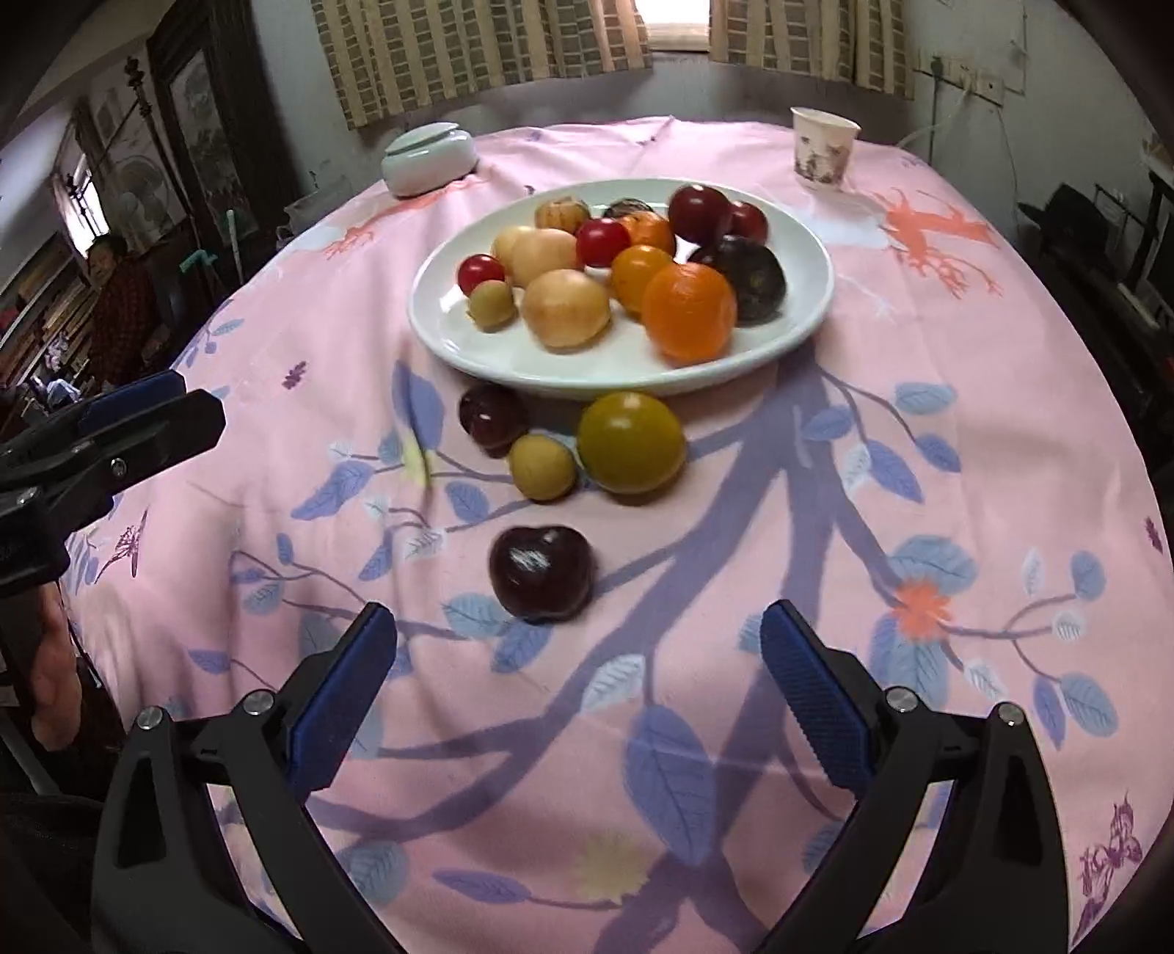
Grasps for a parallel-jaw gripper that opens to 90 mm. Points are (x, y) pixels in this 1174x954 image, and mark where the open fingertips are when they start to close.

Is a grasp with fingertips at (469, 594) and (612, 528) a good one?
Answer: Yes

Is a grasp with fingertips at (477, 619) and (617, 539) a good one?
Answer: Yes

